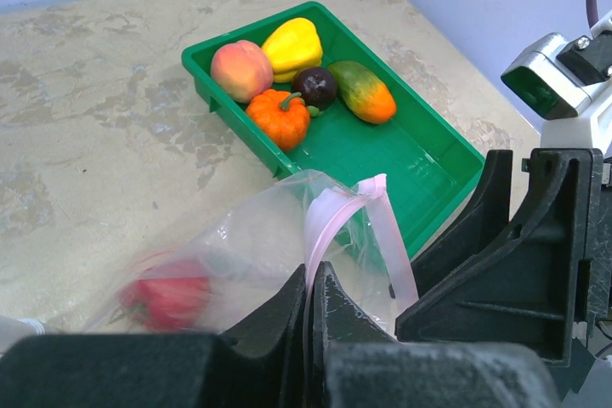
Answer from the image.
The physical width of the dark plum comes out to 5.9 cm.
From the lens, the yellow pepper is about 50.1 cm away.
Along the camera's viewing axis, the orange pumpkin is 44.8 cm out.
